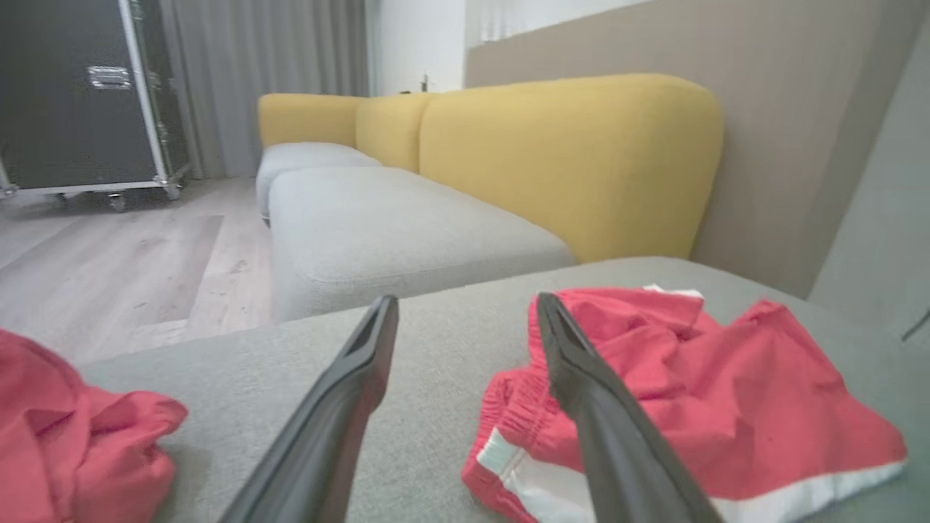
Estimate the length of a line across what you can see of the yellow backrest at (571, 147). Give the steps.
Physical size ≈ 42.8 cm
Edges: (568, 79), (576, 257)
Apparent size = √((576 − 568)² + (257 − 79)²) = 178 px
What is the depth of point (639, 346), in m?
0.230
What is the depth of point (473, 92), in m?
1.207
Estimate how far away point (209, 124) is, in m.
2.725
